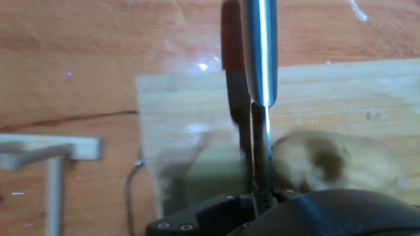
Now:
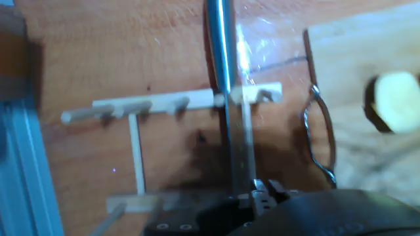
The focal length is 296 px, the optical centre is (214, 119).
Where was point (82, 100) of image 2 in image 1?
out of view
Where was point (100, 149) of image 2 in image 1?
out of view
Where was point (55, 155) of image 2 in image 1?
out of view
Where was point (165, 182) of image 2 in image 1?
out of view
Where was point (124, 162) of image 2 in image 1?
out of view
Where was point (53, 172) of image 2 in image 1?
out of view
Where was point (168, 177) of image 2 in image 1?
out of view
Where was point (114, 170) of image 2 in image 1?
out of view
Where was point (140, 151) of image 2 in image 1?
out of view
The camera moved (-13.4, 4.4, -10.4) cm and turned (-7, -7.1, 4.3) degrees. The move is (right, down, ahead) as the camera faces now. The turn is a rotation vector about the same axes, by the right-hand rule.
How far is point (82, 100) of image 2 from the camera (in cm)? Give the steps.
Same point in image 1: out of view, so can't triangulate
Depth ~ 40.6 cm
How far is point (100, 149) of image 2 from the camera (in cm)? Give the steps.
Same point in image 1: out of view, so can't triangulate
Depth ~ 41.1 cm
